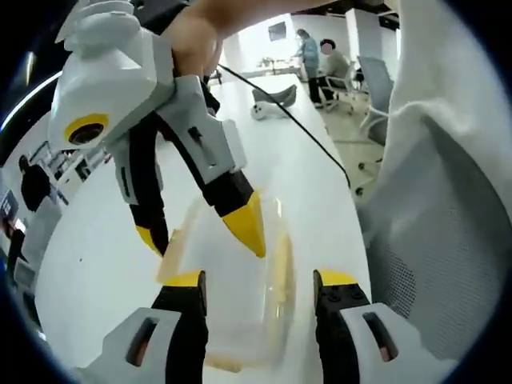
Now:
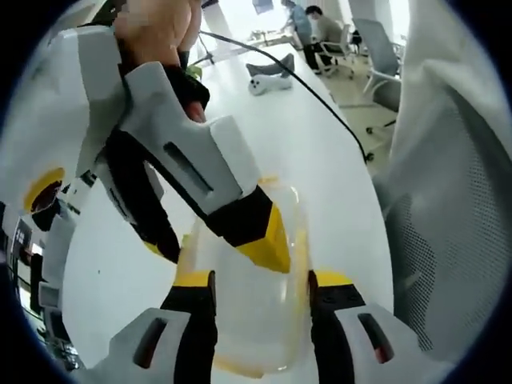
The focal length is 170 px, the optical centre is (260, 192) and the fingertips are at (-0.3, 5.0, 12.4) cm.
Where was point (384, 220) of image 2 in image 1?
[364, 241]
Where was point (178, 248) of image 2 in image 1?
[167, 241]
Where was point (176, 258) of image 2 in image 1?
[163, 251]
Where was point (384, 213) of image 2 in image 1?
[365, 236]
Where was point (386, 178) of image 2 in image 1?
[368, 202]
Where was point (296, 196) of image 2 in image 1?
[279, 206]
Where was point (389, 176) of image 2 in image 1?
[370, 200]
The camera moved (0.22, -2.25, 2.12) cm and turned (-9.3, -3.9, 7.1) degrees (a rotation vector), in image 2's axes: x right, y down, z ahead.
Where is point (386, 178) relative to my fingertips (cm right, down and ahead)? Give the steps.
Match in image 1: (368, 202)
Lens distortion: too large to triangulate
Estimated depth ≈ 18.4 cm
Right of the camera ≈ 17.2 cm
Down from the camera ≈ -2.0 cm
From the fingertips = (right, down, depth) - fingertips = (17.2, -2.0, 18.4) - (-0.3, 5.0, 12.4) = (17.5, -7.0, 6.0) cm
Would closing now pinch that exact spot? no
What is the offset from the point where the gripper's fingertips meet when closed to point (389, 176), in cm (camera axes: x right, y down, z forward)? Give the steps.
Match in image 1: (370, 200)
Lens distortion: too large to triangulate
Estimated depth ≈ 17.9 cm
Right of the camera ≈ 17.2 cm
Down from the camera ≈ -2.2 cm
From the fingertips = (right, down, depth) - fingertips = (17.2, -2.2, 17.9) - (-0.3, 5.0, 12.4) = (17.5, -7.2, 5.5) cm
Would closing now pinch that exact spot? no
